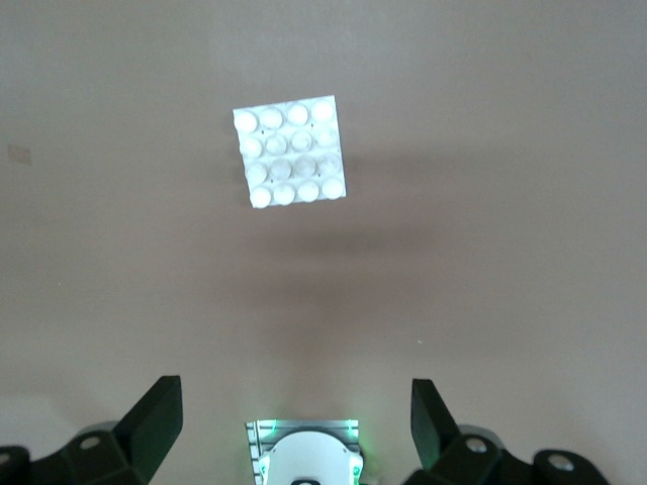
[request] Check whether the distance from the camera to pixel (20,391) is below 20 in.
[reply] no
[request] does pixel (483,107) sit closer to the lens than pixel (240,416) does
[reply] yes
[request] So how much further back is pixel (87,367) than pixel (118,231), then?
[reply] 3.6 in
[request] What distance is pixel (402,420) from the camera at?
[reply] 26.3 in
[request] What depth would a depth sensor at the camera report for pixel (91,134)?
[reply] 19.8 in
